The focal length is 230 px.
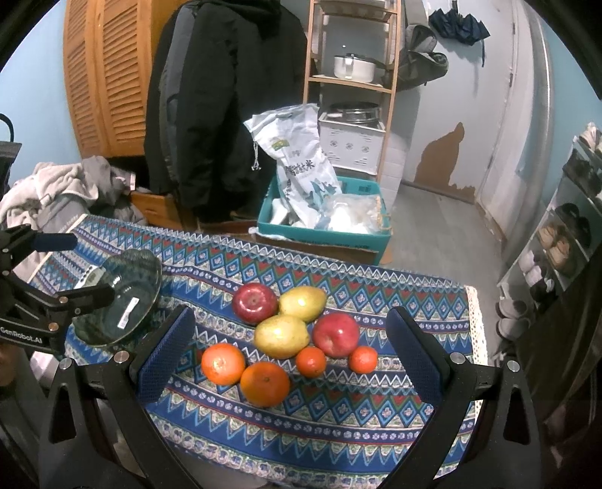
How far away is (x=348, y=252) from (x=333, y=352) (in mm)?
330

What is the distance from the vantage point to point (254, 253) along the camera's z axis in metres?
0.47

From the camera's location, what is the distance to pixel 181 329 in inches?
3.70

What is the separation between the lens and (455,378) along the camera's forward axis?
53 mm

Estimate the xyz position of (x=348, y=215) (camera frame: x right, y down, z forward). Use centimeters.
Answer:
(15.1, -7.5, 60.2)

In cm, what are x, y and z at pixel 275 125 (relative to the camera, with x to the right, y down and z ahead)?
(-4.0, -30.6, 54.5)

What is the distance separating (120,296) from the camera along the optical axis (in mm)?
386

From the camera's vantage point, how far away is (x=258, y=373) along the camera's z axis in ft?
0.88

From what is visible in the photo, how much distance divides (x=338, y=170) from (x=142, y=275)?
0.68 meters

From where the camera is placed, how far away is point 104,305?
0.12m

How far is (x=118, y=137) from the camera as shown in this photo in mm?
732

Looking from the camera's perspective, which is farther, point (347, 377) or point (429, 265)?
point (429, 265)

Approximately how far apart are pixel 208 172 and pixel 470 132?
1.63m

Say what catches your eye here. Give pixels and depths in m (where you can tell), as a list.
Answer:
- dark glass plate (128, 286)
- counter (376, 425): 0.243 m

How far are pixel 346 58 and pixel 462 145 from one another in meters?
1.18

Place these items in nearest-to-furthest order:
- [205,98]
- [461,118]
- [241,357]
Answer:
[241,357], [205,98], [461,118]

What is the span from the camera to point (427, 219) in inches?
49.03

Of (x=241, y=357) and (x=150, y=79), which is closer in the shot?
(x=241, y=357)
